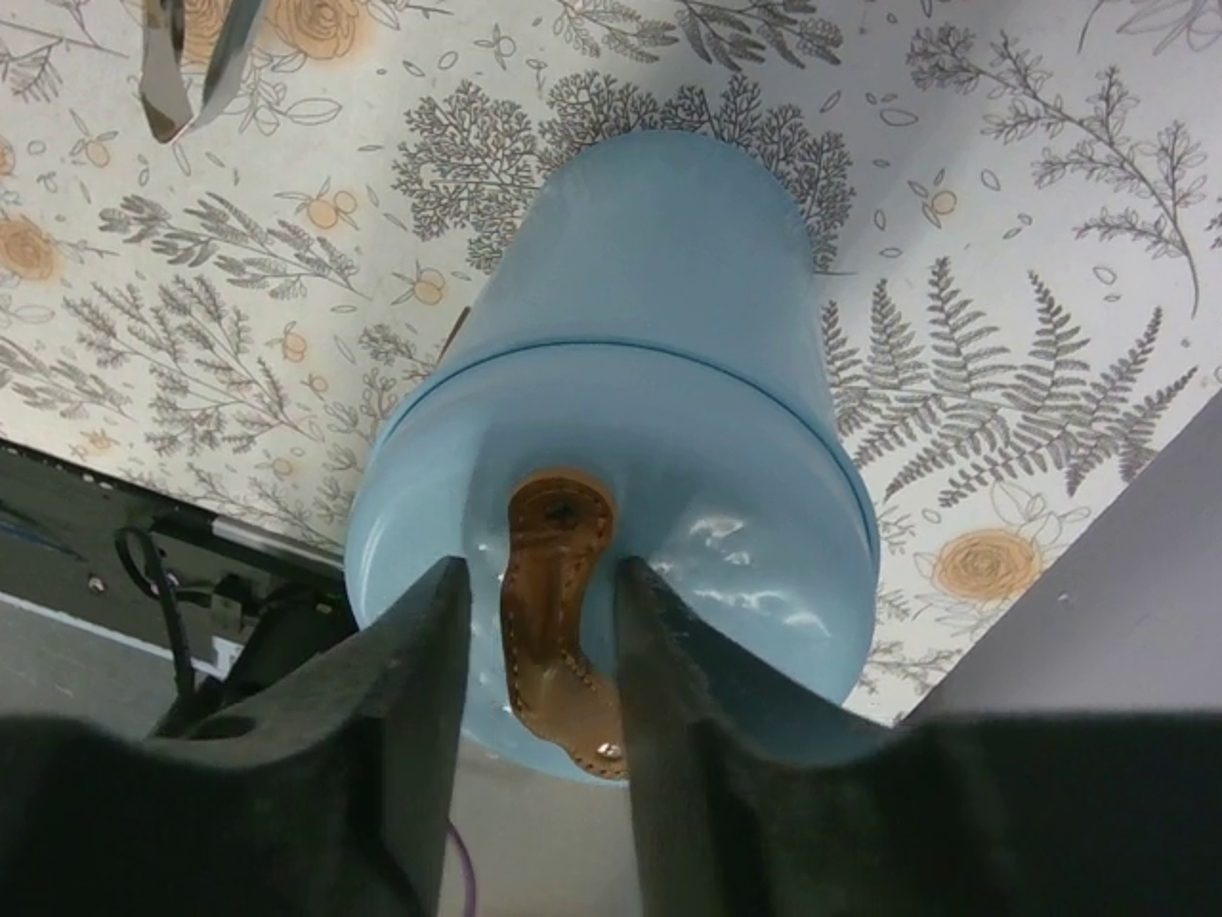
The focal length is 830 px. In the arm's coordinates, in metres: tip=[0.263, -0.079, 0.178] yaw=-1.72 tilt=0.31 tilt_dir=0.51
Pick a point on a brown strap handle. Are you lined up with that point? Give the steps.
Brown strap handle: pixel (552, 614)
Spot straight below the gripper: (539, 569)
Gap right in the picture ≈ 0.005 m
Gap up in the picture ≈ 0.000 m
Picture right, in the arm's axes = (cos(yaw), sin(yaw)) = (cos(-1.72), sin(-1.72)) = (-0.149, -0.989)
Picture up, in the arm's axes = (-sin(yaw), cos(yaw)) = (0.989, -0.149)
Move = gap right × picture right + gap up × picture up = 0.005 × (-0.149, -0.989) + 0.000 × (0.989, -0.149) = (-0.001, -0.005) m
Goal = tip + move = (0.263, -0.079) + (-0.001, -0.005) = (0.262, -0.084) m
Distance to move = √((-0.001)² + (-0.005)²) = 0.005 m
Lined up (within 0.02 m)? 0.005 < 0.02, so yes
